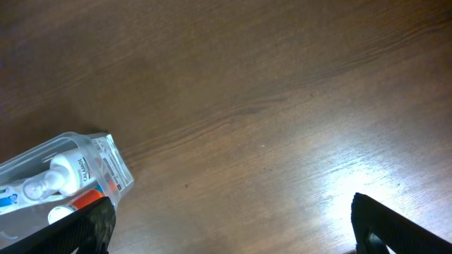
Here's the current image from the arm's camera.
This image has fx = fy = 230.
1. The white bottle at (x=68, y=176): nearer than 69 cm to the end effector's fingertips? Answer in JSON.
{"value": true}
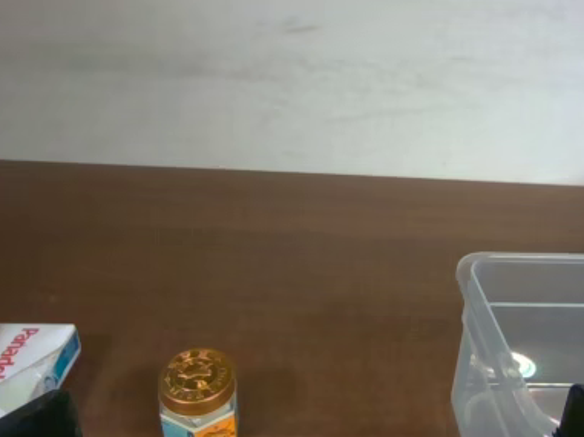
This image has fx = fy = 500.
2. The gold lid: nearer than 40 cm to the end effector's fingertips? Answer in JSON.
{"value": true}
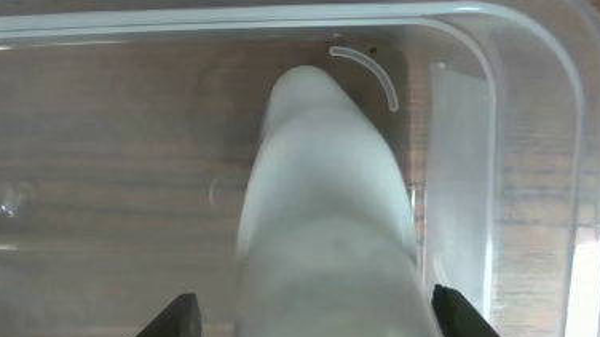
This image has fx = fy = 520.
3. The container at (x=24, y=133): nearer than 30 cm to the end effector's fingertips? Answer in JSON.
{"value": true}
